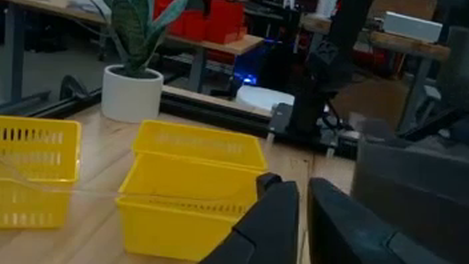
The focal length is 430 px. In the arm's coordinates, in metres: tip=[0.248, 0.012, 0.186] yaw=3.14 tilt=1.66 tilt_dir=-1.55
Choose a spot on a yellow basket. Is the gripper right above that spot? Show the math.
Yellow basket: pixel (188, 188)
Going straight down, the gripper lands: below the picture
Gap right in the picture ≈ -0.068 m
Gap up in the picture ≈ 0.365 m
Picture right, in the arm's axes = (cos(yaw), sin(yaw)) = (cos(3.14), sin(3.14)) = (-1.000, 0.002)
Picture up, in the arm's axes = (-sin(yaw), cos(yaw)) = (-0.002, -1.000)
Move = gap right × picture right + gap up × picture up = -0.068 × (-1.000, 0.002) + 0.365 × (-0.002, -1.000) = (0.067, -0.365) m
New position = tip + move = (0.248, 0.012) + (0.067, -0.365) = (0.315, -0.353) m
Length of the move = √(0.067² + (-0.365)²) = 0.371 m
Lined up (within 0.02 m)? 0.371 ≥ 0.02, so no
